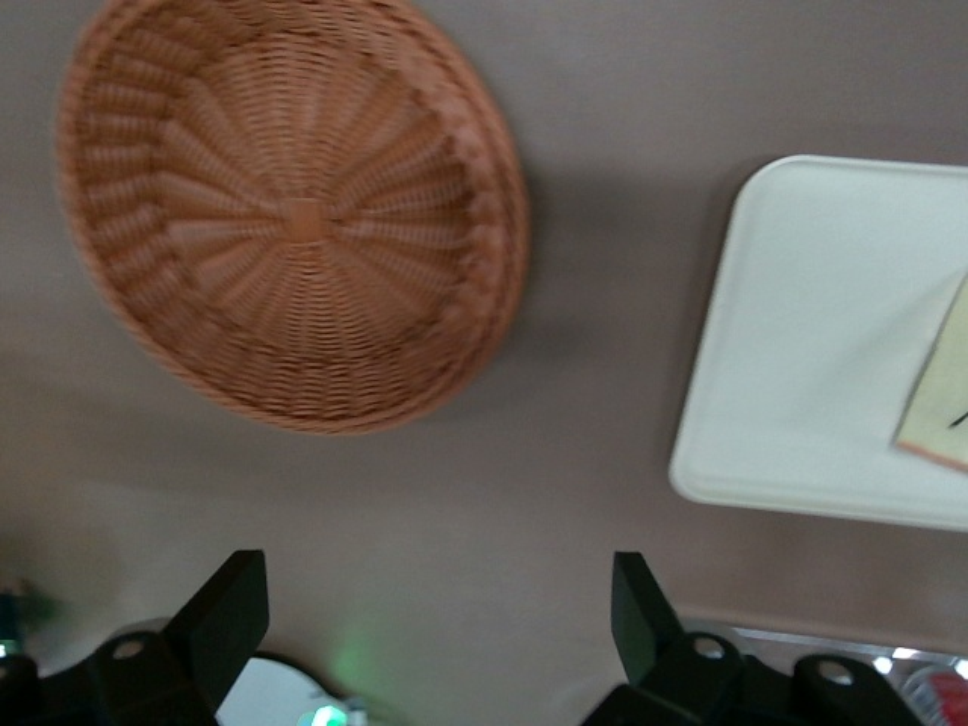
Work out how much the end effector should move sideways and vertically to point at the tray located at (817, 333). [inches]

9.6 inches right; 1.5 inches up

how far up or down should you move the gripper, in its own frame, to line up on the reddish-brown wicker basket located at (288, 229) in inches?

4.3 inches up

